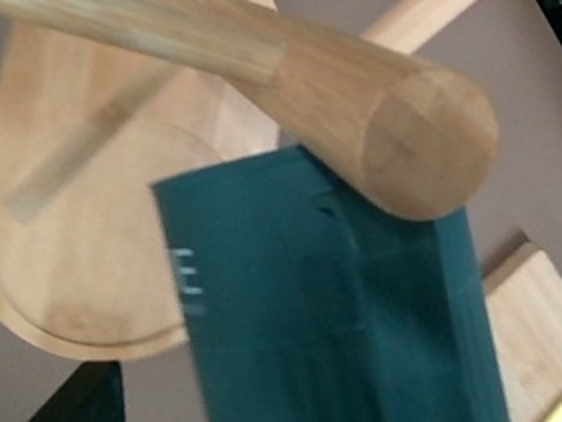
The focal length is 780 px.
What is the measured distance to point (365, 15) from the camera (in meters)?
0.41

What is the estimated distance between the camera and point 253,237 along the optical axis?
0.13 m

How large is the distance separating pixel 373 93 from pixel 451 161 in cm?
1.6

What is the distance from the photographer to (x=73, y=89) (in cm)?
37.7

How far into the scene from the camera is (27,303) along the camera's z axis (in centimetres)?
40.6

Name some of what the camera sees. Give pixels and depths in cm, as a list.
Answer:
- cup (335, 399): 13.3 cm

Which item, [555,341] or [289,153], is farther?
[555,341]

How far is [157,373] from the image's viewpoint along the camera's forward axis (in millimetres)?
446

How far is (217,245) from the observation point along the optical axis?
0.449ft

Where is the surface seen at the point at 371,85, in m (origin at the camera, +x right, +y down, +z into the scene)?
(0.014, -0.019, 0.118)

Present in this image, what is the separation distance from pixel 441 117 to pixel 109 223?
307 millimetres

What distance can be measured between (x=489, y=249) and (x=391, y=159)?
38.7 cm

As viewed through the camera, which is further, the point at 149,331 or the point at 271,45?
the point at 149,331

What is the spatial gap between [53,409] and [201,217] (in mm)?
40

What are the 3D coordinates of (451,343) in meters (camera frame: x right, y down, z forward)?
(0.029, 0.023, 0.134)

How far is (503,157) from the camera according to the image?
468 mm

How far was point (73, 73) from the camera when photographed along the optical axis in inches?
14.75
